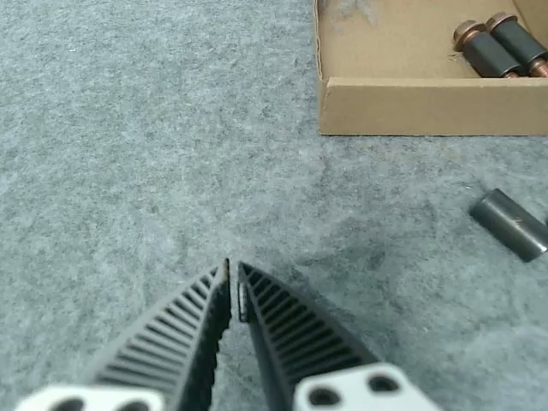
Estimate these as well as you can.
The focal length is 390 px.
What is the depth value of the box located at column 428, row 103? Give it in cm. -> Around 19.9 centimeters.
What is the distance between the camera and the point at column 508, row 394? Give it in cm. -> Around 15.5 centimeters.
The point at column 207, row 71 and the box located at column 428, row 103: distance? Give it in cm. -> Around 13.4 centimeters.
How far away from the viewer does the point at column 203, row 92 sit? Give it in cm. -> Around 23.6 centimeters.
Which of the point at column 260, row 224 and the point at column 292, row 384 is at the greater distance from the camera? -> The point at column 260, row 224.
